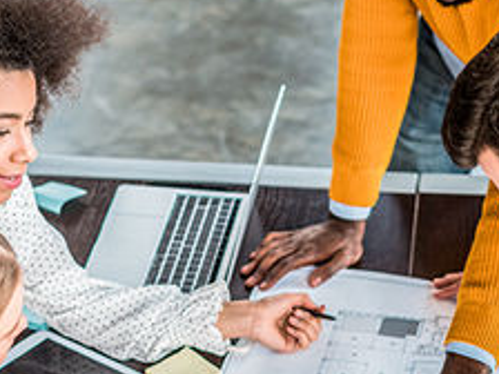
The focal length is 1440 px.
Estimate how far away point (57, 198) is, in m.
2.486
